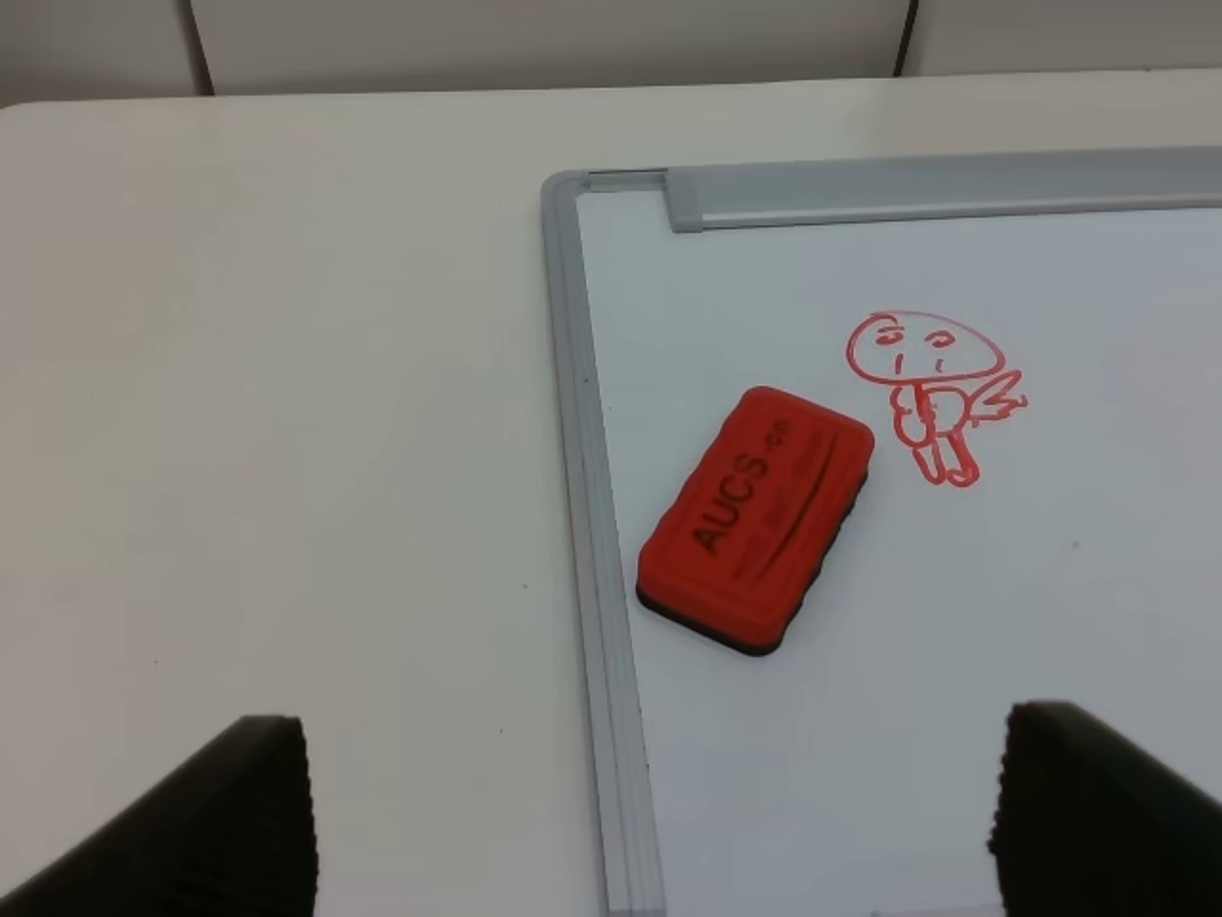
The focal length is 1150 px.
the eraser width, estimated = 58 mm
estimated depth of the eraser = 430 mm
